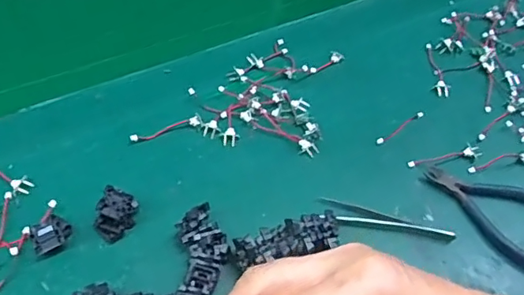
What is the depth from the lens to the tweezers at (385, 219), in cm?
39.4
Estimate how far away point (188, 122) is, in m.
0.426
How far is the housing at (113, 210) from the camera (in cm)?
37.5
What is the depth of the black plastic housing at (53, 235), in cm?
36.4
